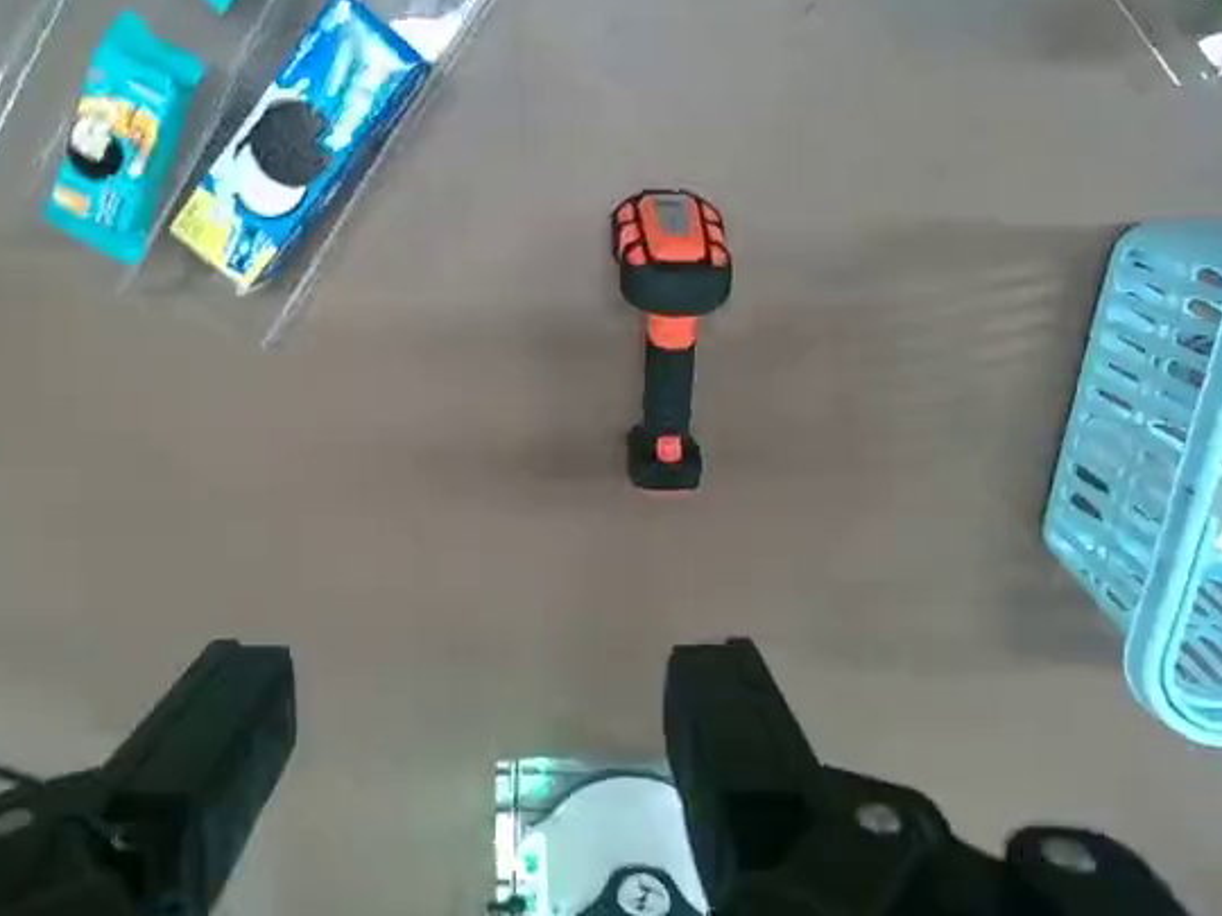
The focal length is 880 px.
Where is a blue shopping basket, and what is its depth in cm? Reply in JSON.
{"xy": [1150, 510], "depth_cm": 52.8}
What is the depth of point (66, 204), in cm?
48.7
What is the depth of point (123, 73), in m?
0.465
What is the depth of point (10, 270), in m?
0.624
